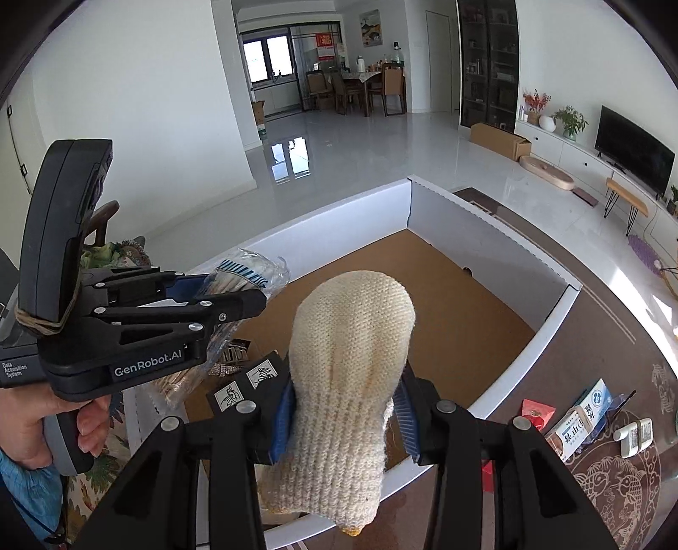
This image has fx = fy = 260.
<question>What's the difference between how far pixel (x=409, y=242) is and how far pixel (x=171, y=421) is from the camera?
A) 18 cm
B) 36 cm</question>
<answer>B)</answer>
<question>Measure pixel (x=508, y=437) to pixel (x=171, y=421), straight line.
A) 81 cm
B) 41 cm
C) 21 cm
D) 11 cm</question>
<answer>D)</answer>
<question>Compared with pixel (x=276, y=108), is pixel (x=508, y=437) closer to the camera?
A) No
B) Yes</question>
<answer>B)</answer>
